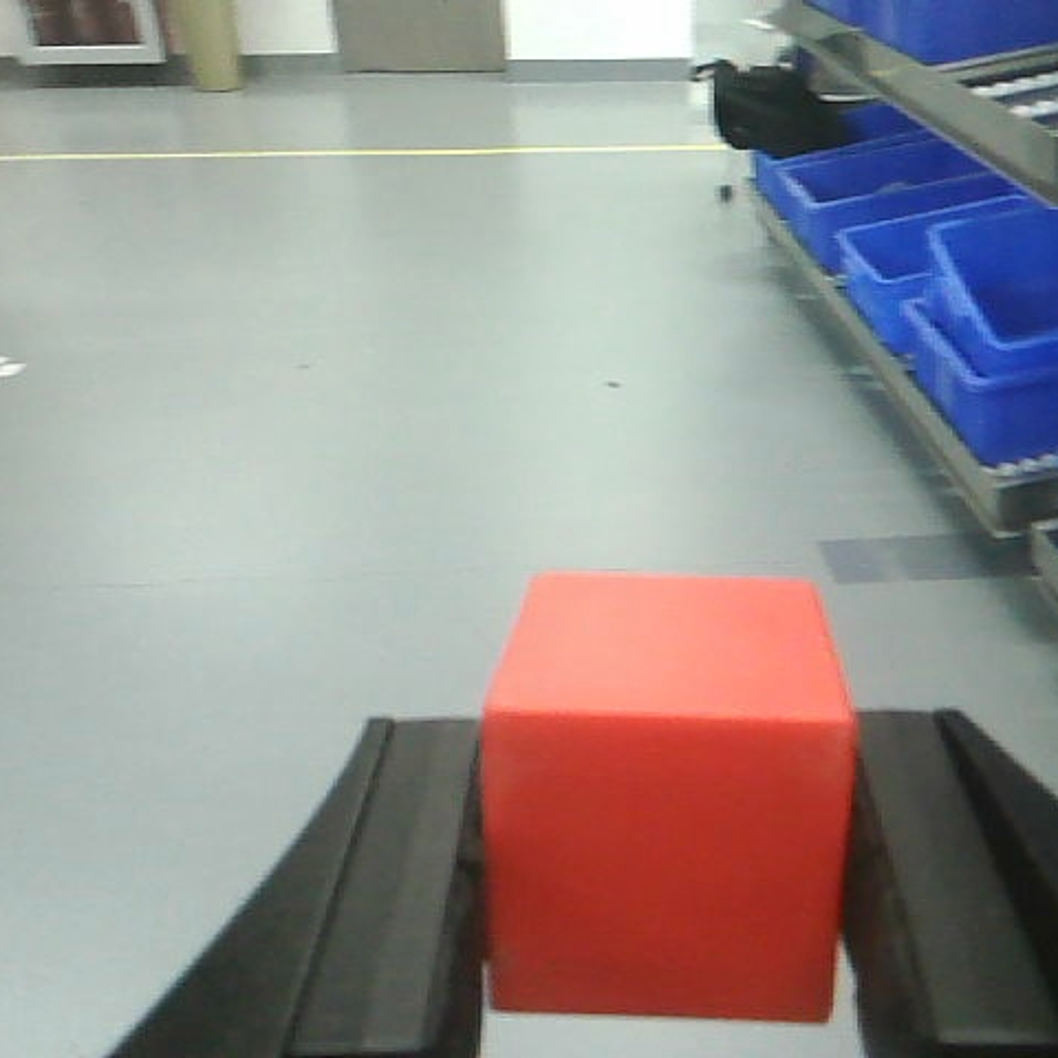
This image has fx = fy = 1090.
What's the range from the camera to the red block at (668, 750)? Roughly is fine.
That's 10 centimetres.
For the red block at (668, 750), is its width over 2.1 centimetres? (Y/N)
Y
